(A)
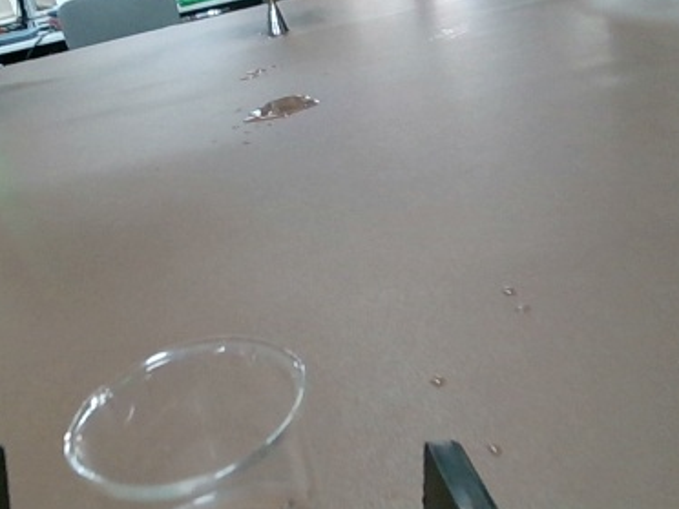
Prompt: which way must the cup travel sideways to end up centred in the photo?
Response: right

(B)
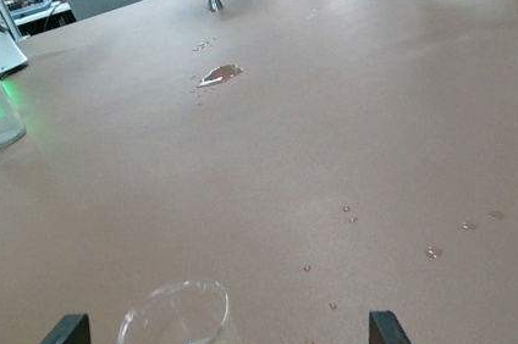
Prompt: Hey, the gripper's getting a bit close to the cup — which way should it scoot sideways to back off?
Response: right

